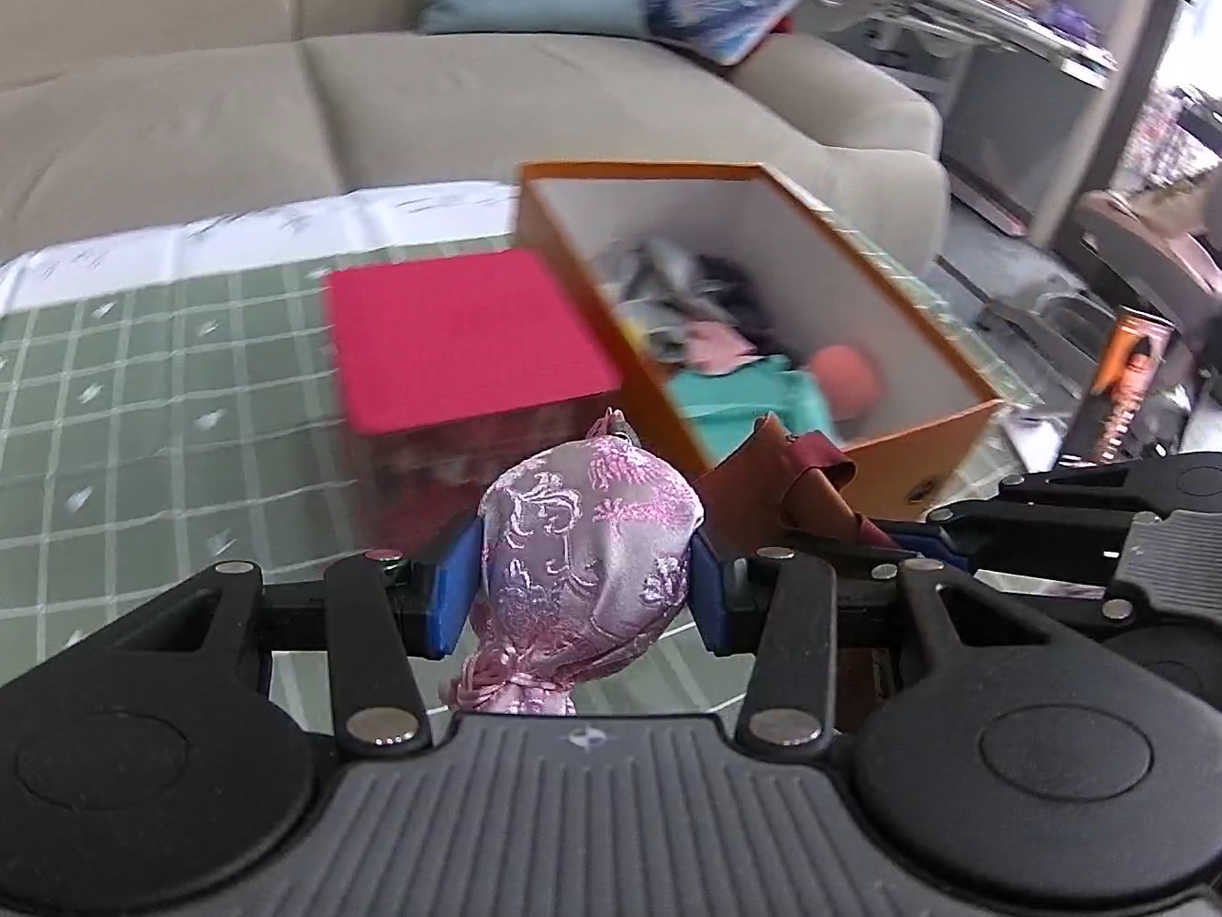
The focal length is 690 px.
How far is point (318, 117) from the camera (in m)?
0.76
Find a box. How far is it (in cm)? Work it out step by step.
Pixel: (468, 365)
Edge pixels: (345, 416), (617, 371)
Apparent size = √((617 − 345)² + (416 − 371)²) = 276 px
Actual size ≈ 11.7 cm
Depth = focal length × actual size / apparent size = 690 × 11.7 / 276 = 29.2 cm
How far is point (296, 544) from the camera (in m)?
0.33
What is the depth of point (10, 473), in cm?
30.8
